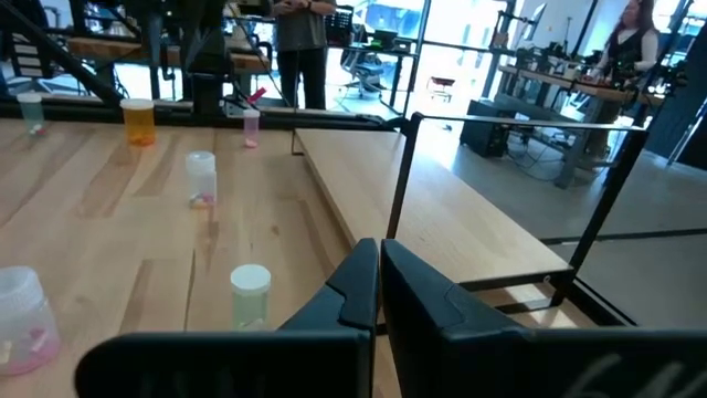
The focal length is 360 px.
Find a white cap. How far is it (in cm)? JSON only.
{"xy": [249, 275], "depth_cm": 24.4}
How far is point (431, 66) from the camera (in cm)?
393.9
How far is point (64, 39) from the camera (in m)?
1.462
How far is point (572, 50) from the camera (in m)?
3.468
